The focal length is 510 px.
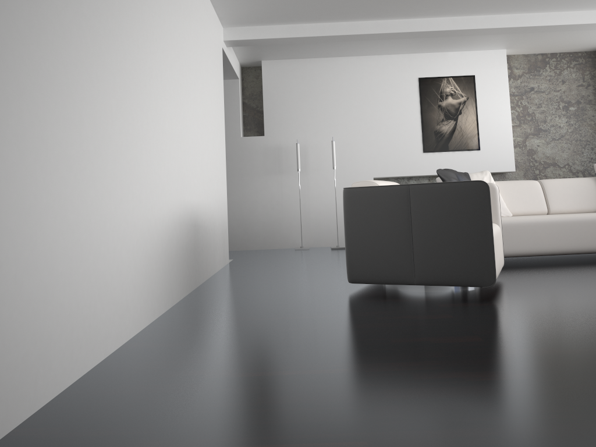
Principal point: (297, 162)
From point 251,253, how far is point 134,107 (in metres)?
3.95

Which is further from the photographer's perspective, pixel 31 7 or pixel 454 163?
pixel 454 163

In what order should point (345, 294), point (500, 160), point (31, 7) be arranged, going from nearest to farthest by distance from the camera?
point (31, 7) < point (345, 294) < point (500, 160)

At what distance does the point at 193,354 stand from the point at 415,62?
5.61 metres

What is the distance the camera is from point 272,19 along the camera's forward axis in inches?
211

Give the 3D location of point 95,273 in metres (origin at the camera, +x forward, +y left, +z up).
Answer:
(1.94, 0.77, -0.42)

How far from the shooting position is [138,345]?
7.11 ft

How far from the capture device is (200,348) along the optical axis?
2.08 metres

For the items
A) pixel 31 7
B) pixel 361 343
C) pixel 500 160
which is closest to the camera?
pixel 31 7

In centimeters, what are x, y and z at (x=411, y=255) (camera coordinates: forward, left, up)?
(310, -69, -56)

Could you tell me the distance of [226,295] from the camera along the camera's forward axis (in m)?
3.31

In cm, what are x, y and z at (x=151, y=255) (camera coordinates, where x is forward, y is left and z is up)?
(265, 76, -49)

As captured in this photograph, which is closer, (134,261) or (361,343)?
(361,343)

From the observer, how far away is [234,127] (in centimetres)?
679

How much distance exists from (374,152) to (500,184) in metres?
2.08

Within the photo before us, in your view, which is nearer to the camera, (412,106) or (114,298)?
(114,298)

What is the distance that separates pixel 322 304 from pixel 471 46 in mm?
4888

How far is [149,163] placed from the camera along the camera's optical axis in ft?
8.79

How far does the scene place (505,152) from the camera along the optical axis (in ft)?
22.0

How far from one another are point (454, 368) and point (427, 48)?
5498mm

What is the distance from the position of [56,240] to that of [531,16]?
537 centimetres

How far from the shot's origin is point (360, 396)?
1493mm

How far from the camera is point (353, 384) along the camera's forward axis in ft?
5.23
